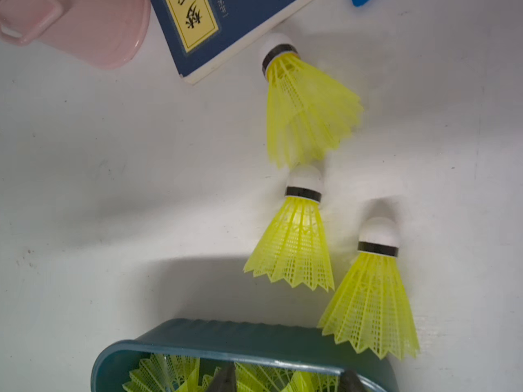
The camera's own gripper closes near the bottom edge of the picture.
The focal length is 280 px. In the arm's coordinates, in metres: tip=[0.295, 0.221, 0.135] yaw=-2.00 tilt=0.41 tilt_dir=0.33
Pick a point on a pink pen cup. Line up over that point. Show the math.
Pink pen cup: at (76, 23)
Going straight down, the gripper lands at: (320, 286)
Gap right in the image ≈ -0.167 m
Gap up in the image ≈ 0.160 m
Image right, in the arm's axes = (cos(yaw), sin(yaw)) = (cos(-2.00), sin(-2.00)) = (-0.416, -0.909)
Image up, in the arm's axes = (-sin(yaw), cos(yaw)) = (0.909, -0.416)
Move = gap right × image right + gap up × image up = -0.167 × (-0.416, -0.909) + 0.160 × (0.909, -0.416) = (0.215, 0.085) m
New position = tip + move = (0.295, 0.221) + (0.215, 0.085) = (0.510, 0.306) m
Distance to move = √(0.215² + 0.085²) = 0.231 m
Lined up to begin with (within 0.02 m)? 0.231 ≥ 0.02, so no
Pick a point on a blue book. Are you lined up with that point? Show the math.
Blue book: at (221, 19)
Going straight down, the gripper lands at: (320, 286)
Gap right in the image ≈ -0.081 m
Gap up in the image ≈ 0.171 m
Image right, in the arm's axes = (cos(yaw), sin(yaw)) = (cos(-2.00), sin(-2.00)) = (-0.416, -0.909)
Image up, in the arm's axes = (-sin(yaw), cos(yaw)) = (0.909, -0.416)
Move = gap right × image right + gap up × image up = -0.081 × (-0.416, -0.909) + 0.171 × (0.909, -0.416) = (0.189, 0.002) m
New position = tip + move = (0.295, 0.221) + (0.189, 0.002) = (0.484, 0.223) m
Distance to move = √(0.189² + 0.002²) = 0.189 m
Lined up (within 0.02 m)? 0.189 ≥ 0.02, so no
